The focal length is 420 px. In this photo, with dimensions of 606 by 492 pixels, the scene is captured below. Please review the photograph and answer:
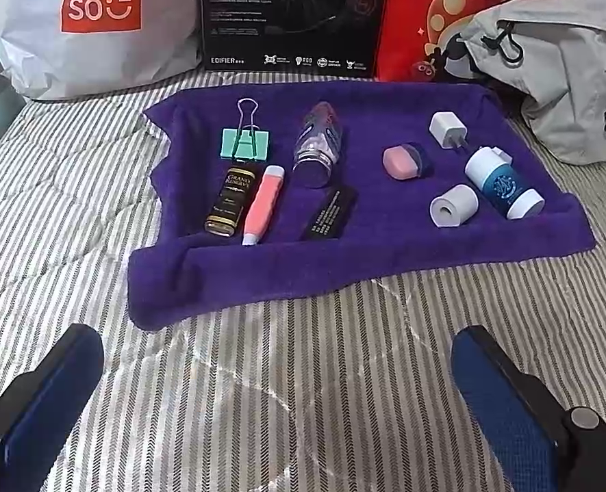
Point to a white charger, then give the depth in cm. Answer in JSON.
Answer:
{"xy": [446, 129], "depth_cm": 38.8}

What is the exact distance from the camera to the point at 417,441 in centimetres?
22.6

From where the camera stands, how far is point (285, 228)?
32.0 centimetres

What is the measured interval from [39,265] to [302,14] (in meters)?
0.378

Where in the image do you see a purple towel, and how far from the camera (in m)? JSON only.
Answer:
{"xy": [353, 261], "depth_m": 0.280}

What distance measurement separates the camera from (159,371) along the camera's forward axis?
0.244 metres

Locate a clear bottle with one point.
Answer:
(317, 143)

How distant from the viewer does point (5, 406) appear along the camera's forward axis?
0.066 meters

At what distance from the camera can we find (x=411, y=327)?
0.914 feet

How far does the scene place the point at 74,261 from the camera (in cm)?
28.9

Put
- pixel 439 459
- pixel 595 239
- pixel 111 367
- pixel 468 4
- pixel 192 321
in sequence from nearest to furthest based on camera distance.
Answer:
pixel 439 459 → pixel 111 367 → pixel 192 321 → pixel 595 239 → pixel 468 4

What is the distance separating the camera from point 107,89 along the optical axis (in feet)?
1.381

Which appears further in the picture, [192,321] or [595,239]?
[595,239]

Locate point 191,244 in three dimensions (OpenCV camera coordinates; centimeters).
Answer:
(-7.0, 0.0, 25.9)

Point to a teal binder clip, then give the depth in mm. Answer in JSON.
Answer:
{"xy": [245, 143], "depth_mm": 363}

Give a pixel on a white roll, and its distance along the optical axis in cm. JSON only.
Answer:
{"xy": [452, 204], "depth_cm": 31.3}

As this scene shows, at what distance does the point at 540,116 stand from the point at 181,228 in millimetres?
406

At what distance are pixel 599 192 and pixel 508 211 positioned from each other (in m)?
0.184

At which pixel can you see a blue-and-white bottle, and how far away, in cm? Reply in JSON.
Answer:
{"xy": [498, 184], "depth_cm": 33.2}

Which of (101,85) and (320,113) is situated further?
(101,85)

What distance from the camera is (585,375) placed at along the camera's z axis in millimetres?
254

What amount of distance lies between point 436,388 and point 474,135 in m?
0.294

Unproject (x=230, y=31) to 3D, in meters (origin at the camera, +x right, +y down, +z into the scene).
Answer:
(-0.083, -0.249, 0.439)
